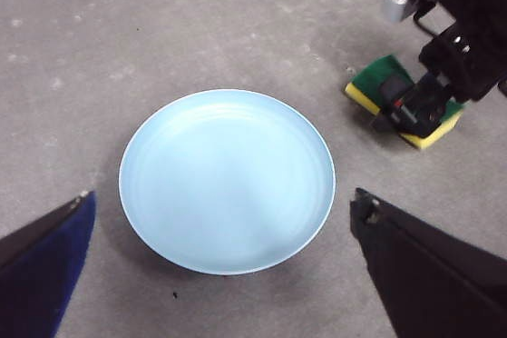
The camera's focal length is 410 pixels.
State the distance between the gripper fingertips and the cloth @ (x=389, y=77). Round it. 13 inches
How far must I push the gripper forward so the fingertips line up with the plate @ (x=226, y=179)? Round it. 9 inches
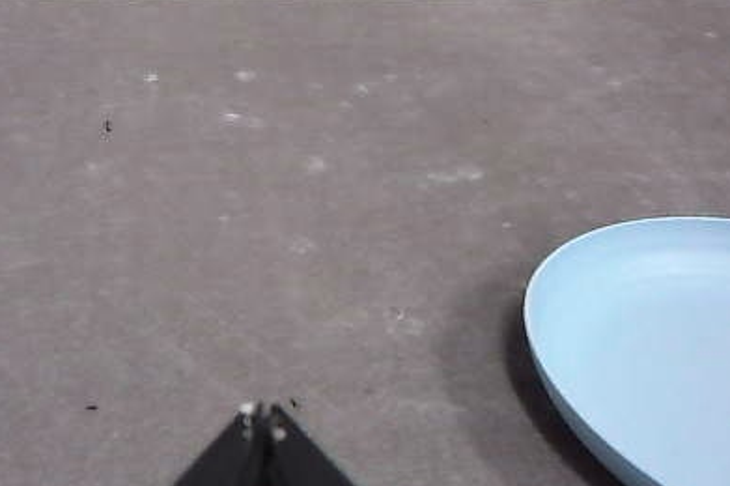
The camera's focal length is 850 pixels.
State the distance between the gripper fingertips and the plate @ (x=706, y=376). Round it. 10 inches
